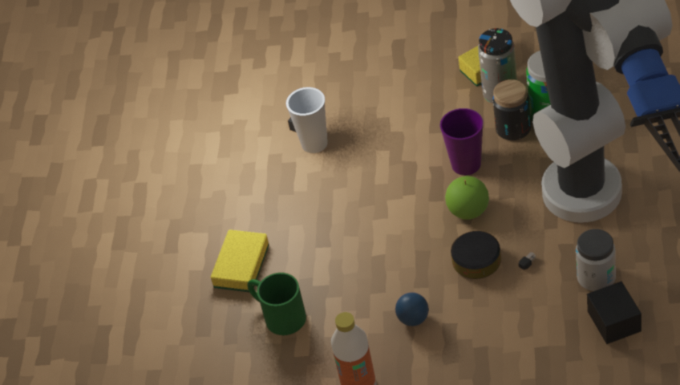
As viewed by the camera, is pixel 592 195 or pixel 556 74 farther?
pixel 592 195

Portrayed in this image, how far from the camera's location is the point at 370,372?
2702 mm

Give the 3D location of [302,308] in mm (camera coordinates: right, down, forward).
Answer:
(-63, 196, 2832)

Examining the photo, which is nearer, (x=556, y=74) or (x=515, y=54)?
(x=556, y=74)

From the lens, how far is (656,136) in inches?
101.55

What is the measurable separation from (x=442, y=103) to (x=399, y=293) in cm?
45.5

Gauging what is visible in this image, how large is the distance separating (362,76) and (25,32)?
2.411 ft

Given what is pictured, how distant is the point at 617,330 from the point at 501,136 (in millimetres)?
500

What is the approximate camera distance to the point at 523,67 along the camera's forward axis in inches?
125.63

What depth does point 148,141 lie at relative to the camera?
125.84 inches

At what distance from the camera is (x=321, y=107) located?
9.953 feet

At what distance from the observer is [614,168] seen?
2.94m

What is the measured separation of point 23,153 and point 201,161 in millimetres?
358

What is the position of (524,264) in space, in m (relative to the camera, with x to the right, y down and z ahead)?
(0.315, 0.122, 2.857)

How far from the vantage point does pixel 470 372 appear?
107.89 inches

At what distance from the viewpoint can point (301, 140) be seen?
10.174 feet

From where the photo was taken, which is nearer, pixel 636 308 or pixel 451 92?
pixel 636 308
